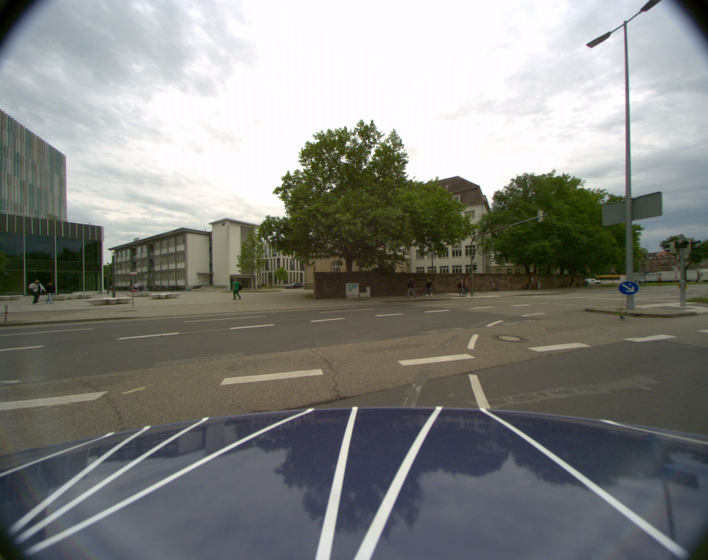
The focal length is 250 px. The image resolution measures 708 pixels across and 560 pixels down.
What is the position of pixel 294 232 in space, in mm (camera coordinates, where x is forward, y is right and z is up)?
(22191, -5442, 4486)

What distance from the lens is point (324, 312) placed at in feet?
47.7

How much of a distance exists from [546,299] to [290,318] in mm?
17401

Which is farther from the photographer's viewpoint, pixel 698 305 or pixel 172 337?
pixel 698 305

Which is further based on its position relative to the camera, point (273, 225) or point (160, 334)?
point (273, 225)

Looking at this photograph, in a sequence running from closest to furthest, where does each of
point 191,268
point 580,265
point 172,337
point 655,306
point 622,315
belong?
point 172,337
point 622,315
point 655,306
point 191,268
point 580,265

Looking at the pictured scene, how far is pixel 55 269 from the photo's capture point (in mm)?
33230

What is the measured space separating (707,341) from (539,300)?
39.0 ft

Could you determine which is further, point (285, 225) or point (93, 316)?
point (285, 225)

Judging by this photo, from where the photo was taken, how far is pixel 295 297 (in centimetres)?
2443

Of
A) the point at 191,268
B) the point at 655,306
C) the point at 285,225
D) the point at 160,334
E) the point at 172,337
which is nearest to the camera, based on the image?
the point at 172,337

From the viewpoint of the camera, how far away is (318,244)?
2623 centimetres

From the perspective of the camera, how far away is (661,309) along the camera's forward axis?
412 inches

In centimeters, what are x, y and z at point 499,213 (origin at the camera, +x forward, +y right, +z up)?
(3486, 2015, 965)

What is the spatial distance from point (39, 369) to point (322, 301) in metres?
15.7

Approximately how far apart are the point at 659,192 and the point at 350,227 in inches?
556

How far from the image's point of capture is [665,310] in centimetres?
997

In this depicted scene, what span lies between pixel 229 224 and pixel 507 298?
145 ft

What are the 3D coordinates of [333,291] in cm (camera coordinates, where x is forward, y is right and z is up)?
(2178, -196, -73)

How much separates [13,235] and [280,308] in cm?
4018

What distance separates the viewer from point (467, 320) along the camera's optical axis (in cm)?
921

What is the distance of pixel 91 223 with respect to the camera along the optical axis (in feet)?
120

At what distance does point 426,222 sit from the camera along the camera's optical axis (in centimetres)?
1928
